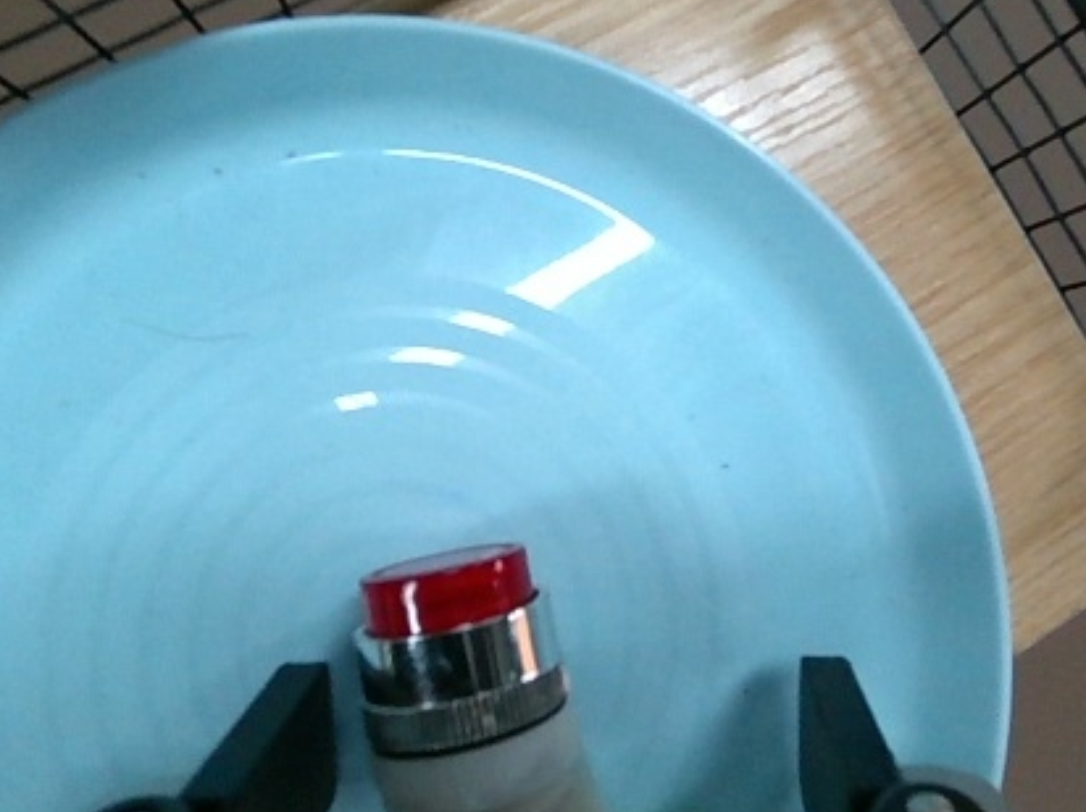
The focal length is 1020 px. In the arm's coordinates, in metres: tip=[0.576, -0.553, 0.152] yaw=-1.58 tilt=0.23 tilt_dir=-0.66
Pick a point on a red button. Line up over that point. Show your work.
Red button: pixel (461, 713)
Where the gripper would land: (567, 701)
Offset right in the picture ~ -0.016 m
Offset up in the picture ~ 0.007 m
Picture right, in the arm's axes = (cos(yaw), sin(yaw)) = (cos(-1.58), sin(-1.58)) = (-0.009, -1.000)
Picture up, in the arm's axes = (-sin(yaw), cos(yaw)) = (1.000, -0.009)
Move = offset right * picture right + offset up * picture up = -0.016 * (-0.009, -1.000) + 0.007 * (1.000, -0.009) = (0.007, 0.016) m
Goal = tip + move = (0.576, -0.553) + (0.007, 0.016) = (0.583, -0.537) m
Length of the move = sqrt(0.007**2 + 0.016**2) = 0.017 m
Lined up already (within 0.02 m)? 0.017 < 0.02, so yes
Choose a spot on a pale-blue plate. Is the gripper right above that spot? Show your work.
Pale-blue plate: pixel (308, 335)
Where the gripper would land: (567, 701)
Offset right in the picture ~ -0.039 m
Offset up in the picture ~ 0.059 m
Picture right, in the arm's axes = (cos(yaw), sin(yaw)) = (cos(-1.58), sin(-1.58)) = (-0.009, -1.000)
Picture up, in the arm's axes = (-sin(yaw), cos(yaw)) = (1.000, -0.009)
Move = offset right * picture right + offset up * picture up = -0.039 * (-0.009, -1.000) + 0.059 * (1.000, -0.009) = (0.059, 0.038) m
Goal = tip + move = (0.576, -0.553) + (0.059, 0.038) = (0.635, -0.515) m
Length of the move = sqrt(0.059**2 + 0.038**2) = 0.070 m
Lined up (within 0.02 m)? 0.070 >= 0.02, so no
